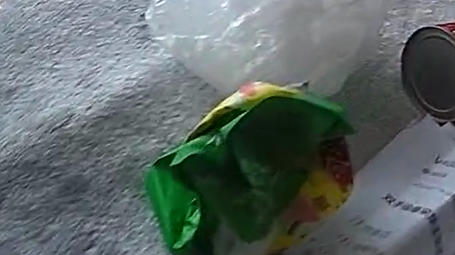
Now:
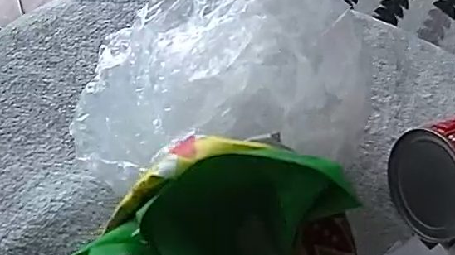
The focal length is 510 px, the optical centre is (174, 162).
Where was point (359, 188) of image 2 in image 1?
[376, 80]
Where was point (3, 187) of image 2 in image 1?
[81, 70]
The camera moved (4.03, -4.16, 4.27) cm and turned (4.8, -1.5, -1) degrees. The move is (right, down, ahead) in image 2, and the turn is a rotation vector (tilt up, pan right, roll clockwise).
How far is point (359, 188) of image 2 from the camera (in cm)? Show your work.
Same point in image 1: (376, 80)
Lens distortion: too large to triangulate
Depth ≈ 27.5 cm
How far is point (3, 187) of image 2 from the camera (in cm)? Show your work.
Same point in image 1: (81, 70)
Lens distortion: too large to triangulate
Depth ≈ 24.2 cm
